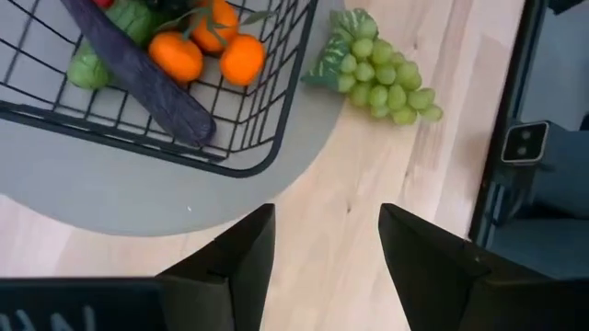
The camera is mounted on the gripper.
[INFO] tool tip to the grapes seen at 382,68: 21.8 centimetres.
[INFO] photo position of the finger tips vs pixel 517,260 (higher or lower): Higher.
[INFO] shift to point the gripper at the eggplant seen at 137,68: Left: 12.8 centimetres, up: 5.1 centimetres.
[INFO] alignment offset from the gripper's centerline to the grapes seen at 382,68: Right: 7.0 centimetres, up: 4.9 centimetres.
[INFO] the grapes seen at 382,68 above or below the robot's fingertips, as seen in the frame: Above.
